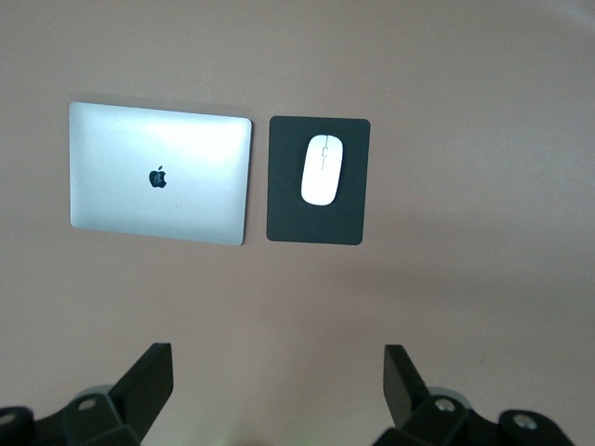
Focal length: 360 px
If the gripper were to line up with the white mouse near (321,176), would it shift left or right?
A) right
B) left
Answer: A
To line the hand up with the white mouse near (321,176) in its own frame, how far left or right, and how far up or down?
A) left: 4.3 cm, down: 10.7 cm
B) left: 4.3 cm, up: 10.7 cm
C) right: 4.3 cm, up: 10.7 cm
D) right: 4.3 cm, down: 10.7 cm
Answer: C
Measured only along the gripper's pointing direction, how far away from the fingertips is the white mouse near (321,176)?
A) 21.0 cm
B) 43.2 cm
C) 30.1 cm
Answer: B
